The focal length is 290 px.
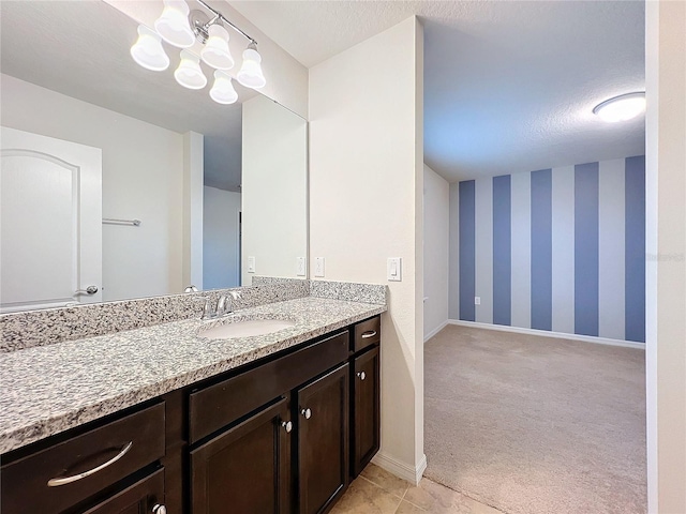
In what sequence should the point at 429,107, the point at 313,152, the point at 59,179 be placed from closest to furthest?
the point at 59,179
the point at 313,152
the point at 429,107

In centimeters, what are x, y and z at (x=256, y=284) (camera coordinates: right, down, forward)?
(-51, 16, 170)

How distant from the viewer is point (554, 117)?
2.52m

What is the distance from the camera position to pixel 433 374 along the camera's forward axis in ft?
9.35

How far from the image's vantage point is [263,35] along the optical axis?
5.32 ft

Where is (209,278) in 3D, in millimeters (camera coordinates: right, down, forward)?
(-686, 113, 1480)

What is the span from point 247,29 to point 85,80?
2.80ft

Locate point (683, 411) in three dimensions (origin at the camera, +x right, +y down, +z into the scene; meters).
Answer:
(0.97, 0.44, 0.82)

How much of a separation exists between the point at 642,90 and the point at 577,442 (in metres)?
2.48

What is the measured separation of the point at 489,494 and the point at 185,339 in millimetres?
1604

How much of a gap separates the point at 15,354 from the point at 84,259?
14.3 inches

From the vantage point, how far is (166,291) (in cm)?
126

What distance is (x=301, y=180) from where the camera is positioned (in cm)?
190

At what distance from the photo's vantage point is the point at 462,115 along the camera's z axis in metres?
2.50

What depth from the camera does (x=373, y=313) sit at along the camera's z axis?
4.85 ft

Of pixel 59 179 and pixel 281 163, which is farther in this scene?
pixel 281 163

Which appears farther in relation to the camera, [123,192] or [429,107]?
[429,107]

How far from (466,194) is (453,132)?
2.09 meters

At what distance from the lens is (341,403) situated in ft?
4.27

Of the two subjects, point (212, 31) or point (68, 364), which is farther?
point (212, 31)

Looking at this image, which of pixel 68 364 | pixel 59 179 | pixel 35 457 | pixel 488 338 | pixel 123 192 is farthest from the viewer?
pixel 488 338

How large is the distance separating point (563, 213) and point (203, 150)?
4577 millimetres

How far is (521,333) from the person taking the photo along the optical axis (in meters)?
4.29
